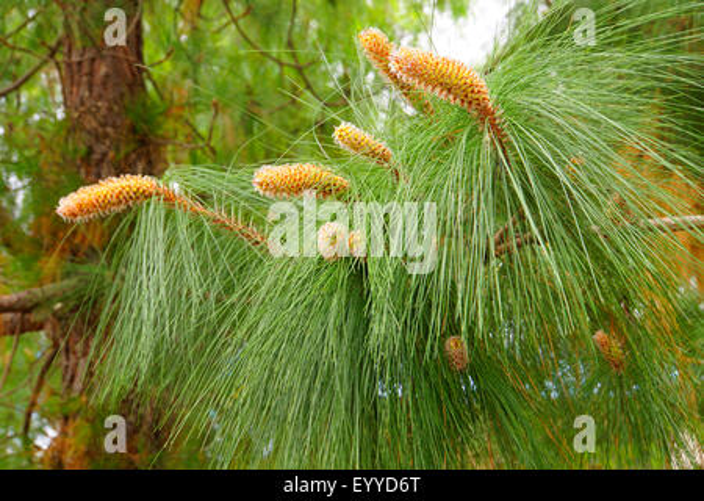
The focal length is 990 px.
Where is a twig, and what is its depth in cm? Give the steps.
Pixel: (38, 390)
Edges: (22, 436), (55, 346)
Apparent size = √((55 − 22)² + (436 − 346)²) = 96 px
Real size ≈ 12.6 cm
Depth = focal length × real size ÷ apparent size = 990 × 12.6 ÷ 96 = 129.9 cm
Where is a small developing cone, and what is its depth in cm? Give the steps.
Pixel: (133, 196)
Edges: (63, 198), (265, 238)
Apparent size = √((265 − 63)² + (238 − 198)²) = 206 px
Real size ≈ 16.6 cm
Depth = focal length × real size ÷ apparent size = 990 × 16.6 ÷ 206 = 79.8 cm
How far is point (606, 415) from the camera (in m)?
1.008
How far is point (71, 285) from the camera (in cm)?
122.1
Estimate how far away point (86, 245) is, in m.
1.247
